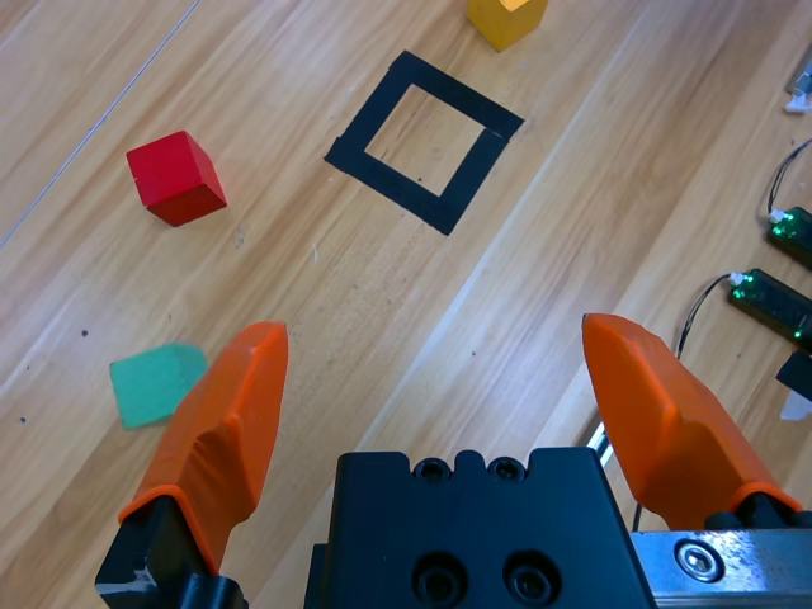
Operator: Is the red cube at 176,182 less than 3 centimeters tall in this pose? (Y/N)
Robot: N
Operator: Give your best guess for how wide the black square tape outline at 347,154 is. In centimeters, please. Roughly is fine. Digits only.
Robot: 10
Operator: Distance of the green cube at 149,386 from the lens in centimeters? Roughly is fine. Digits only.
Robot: 28
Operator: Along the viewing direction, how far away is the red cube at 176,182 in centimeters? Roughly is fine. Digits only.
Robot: 30
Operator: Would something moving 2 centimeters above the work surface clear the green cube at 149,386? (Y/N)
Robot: N
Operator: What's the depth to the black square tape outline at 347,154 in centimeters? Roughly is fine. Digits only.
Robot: 35
